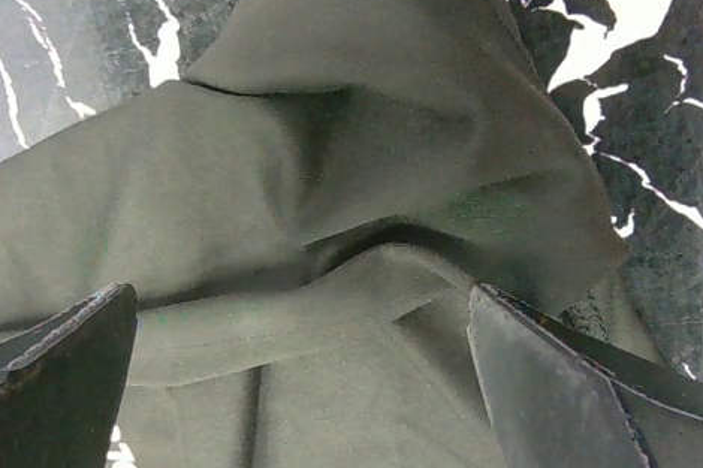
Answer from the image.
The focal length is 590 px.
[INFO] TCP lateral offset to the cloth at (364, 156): 0.7 inches to the right.
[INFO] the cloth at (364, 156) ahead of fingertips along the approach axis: 1.2 inches.
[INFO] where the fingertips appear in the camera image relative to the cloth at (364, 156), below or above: Below.
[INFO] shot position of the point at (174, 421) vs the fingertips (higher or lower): Lower.
